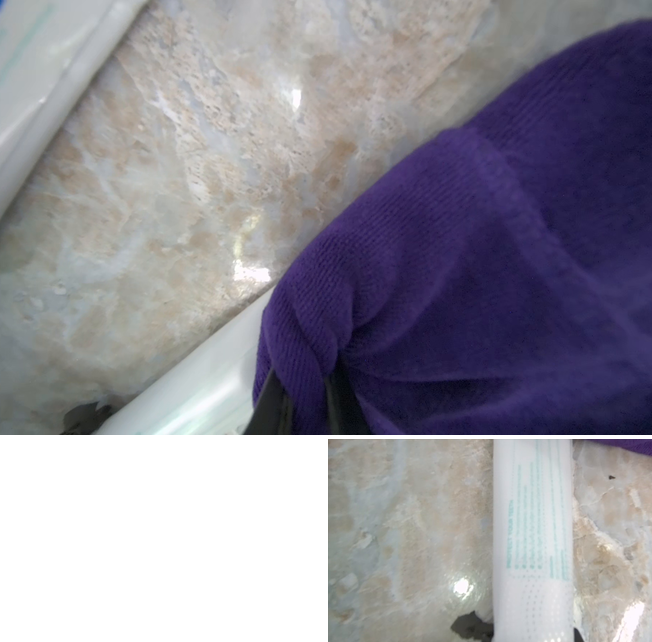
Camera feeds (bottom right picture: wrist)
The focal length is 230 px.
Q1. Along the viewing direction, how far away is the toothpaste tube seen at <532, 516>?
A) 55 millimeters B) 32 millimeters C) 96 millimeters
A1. C

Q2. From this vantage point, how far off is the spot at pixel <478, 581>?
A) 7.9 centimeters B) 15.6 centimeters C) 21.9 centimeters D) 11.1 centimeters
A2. D

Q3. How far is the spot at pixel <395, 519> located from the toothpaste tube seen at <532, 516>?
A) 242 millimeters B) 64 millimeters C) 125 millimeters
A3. B

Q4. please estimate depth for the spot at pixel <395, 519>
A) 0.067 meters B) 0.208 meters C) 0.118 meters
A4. C

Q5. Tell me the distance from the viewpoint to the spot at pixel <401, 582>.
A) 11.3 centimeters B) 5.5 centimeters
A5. A

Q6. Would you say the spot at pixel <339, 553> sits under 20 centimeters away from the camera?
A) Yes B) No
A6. A

